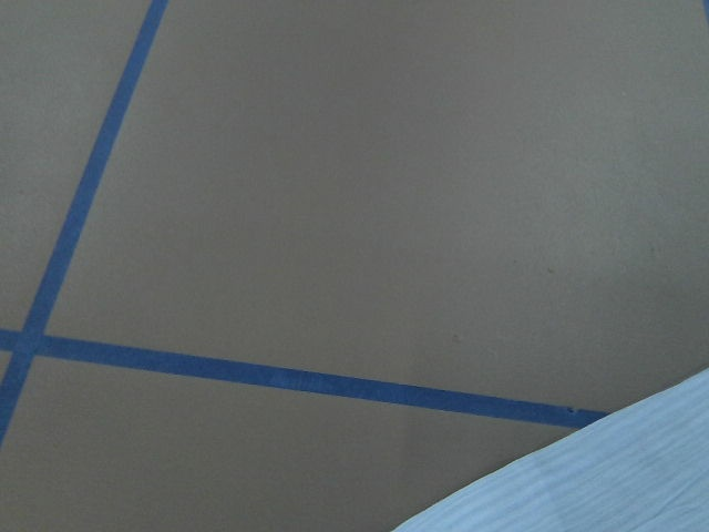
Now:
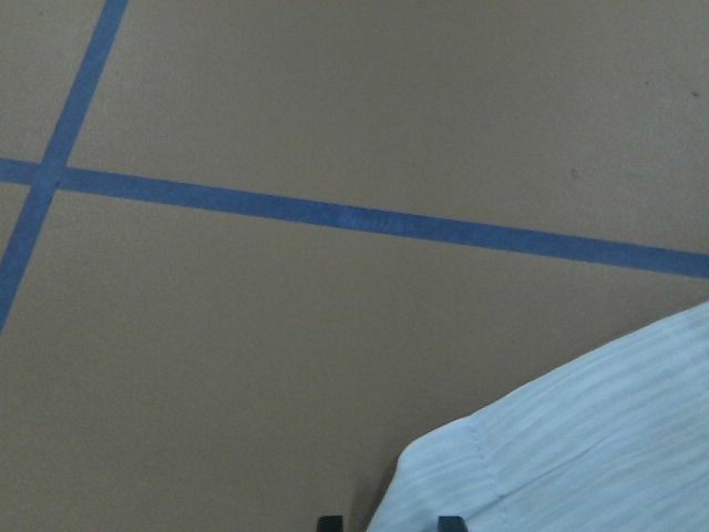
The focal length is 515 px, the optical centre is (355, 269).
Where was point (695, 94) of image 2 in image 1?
[549, 270]
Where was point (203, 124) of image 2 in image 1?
[161, 295]
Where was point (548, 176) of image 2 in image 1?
[436, 341]
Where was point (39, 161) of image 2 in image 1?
[20, 329]
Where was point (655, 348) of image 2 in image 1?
[509, 484]
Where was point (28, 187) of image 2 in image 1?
[10, 354]
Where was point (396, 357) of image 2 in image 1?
[313, 498]
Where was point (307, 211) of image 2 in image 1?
[246, 373]
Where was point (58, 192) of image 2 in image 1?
[35, 358]
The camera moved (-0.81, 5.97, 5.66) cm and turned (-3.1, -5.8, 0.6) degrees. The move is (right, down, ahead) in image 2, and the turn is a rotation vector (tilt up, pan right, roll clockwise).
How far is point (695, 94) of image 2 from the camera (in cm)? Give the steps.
In image 1: (549, 270)
Lens distortion: small
Corrected for the turn = (549, 270) rotated by (3.1, 5.8, -0.6) degrees = (611, 239)
Disparity in y = 239 − 94 = 145 px
Pixels from centre = 239 − 269 = -30 px
Depth = (focal length × move down − pixels from centre × move ahead) ÷ disparity = (515 × 5.97 − (-30) × 5.66) ÷ 145 = (3074.55 − (-169.8)) ÷ 145 = 3244.35 ÷ 145 = 22.4 cm
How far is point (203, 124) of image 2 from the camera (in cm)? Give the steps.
In image 1: (161, 295)
Lens distortion: small
Corrected for the turn = (161, 295) rotated by (3.1, 5.8, -0.6) degrees = (219, 268)
Disparity in y = 268 − 124 = 144 px
Pixels from centre = 268 − 269 = -1 px
Depth = (focal length × move down − pixels from centre × move ahead) ÷ disparity = (515 × 5.97 − (-1) × 5.66) ÷ 144 = (3074.55 − (-5.66)) ÷ 144 = 3080.21 ÷ 144 = 21.4 cm
